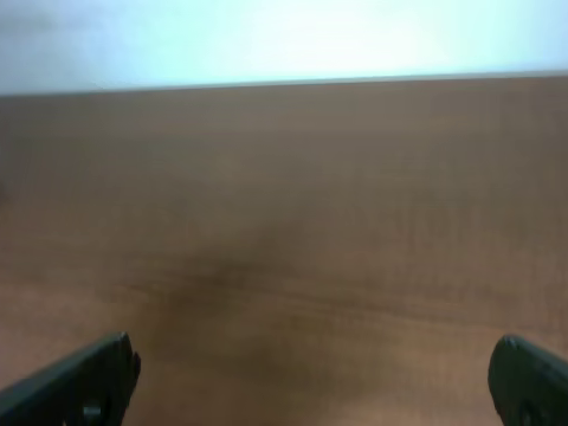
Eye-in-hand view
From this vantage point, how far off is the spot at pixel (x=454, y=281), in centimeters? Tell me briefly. The spot at pixel (x=454, y=281) lies at roughly 29.9 centimeters from the camera.
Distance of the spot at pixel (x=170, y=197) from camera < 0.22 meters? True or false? False.
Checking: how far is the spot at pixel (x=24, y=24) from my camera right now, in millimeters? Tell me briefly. The camera is separated from the spot at pixel (x=24, y=24) by 704 millimeters.
